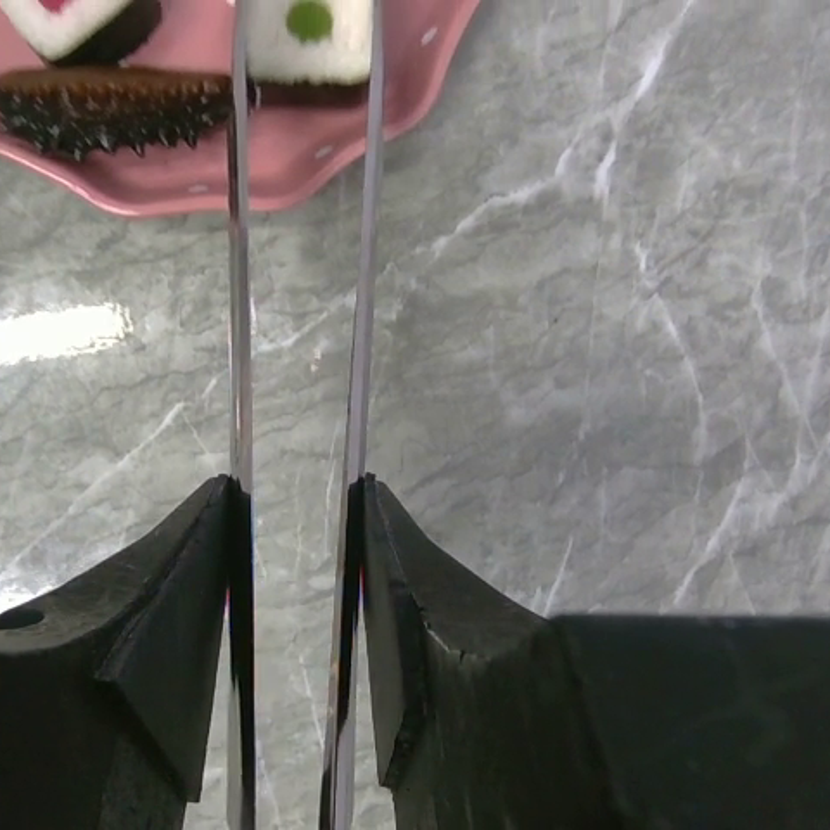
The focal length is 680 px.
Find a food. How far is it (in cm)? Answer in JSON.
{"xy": [73, 33], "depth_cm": 19.8}
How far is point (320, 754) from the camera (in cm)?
25.1
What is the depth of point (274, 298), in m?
0.240
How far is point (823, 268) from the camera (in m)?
0.252
